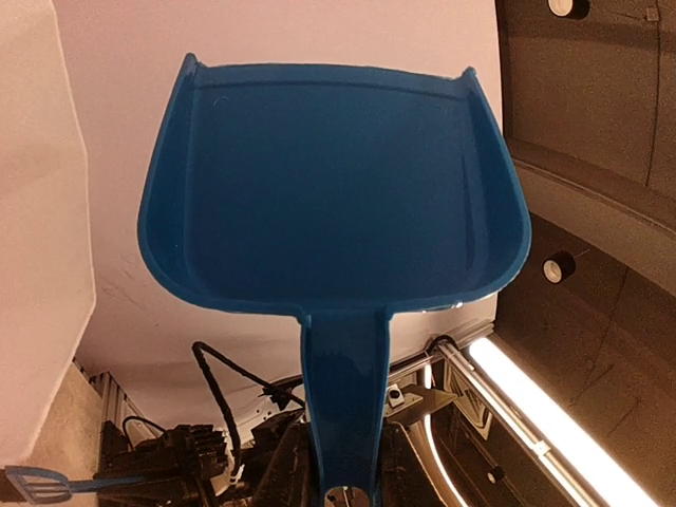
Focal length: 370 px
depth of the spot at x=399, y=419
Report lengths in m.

The depth is 0.819 meters.

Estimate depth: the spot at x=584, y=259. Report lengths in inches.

Close to 104.6 inches.

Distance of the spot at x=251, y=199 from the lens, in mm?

Looks like 122 millimeters.

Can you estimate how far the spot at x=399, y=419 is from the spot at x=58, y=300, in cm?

Around 83.6 centimeters, point to point.

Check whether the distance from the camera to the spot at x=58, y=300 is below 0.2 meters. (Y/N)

Y

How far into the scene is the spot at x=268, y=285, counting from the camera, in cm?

It's about 11.3 centimeters away.

